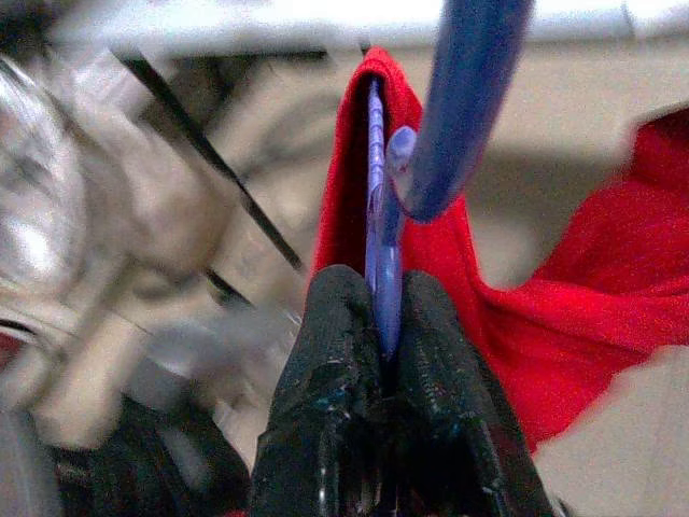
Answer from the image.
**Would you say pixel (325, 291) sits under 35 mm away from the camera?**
No

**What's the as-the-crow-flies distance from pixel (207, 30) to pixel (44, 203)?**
Approximately 335 mm

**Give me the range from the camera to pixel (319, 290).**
Approximately 79 mm

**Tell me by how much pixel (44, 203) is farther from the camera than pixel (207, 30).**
Approximately 141 mm

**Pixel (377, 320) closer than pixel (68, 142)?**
Yes

